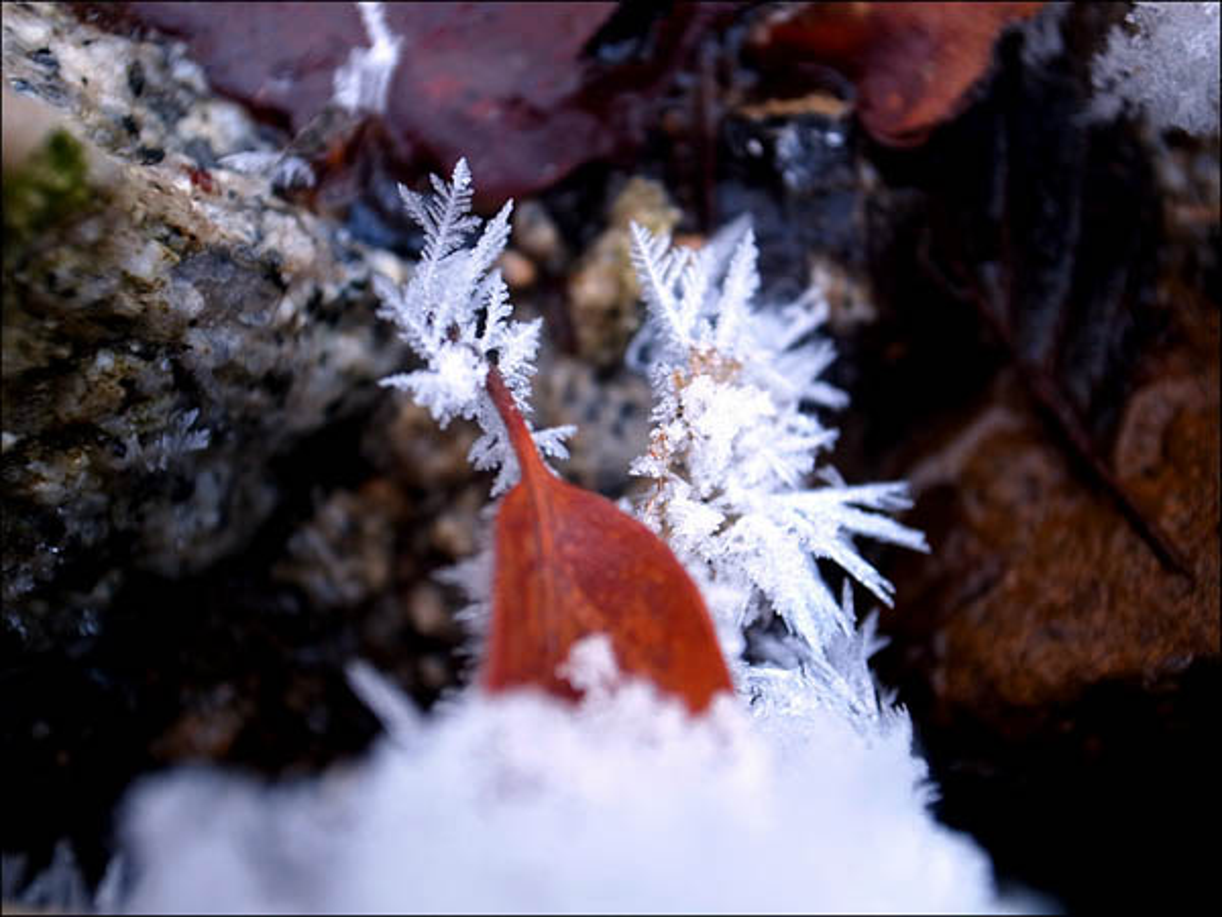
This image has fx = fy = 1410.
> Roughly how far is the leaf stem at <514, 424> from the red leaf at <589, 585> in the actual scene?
0.5 inches
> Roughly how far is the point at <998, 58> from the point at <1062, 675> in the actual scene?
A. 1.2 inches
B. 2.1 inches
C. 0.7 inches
B
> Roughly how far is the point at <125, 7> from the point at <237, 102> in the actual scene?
0.4 inches
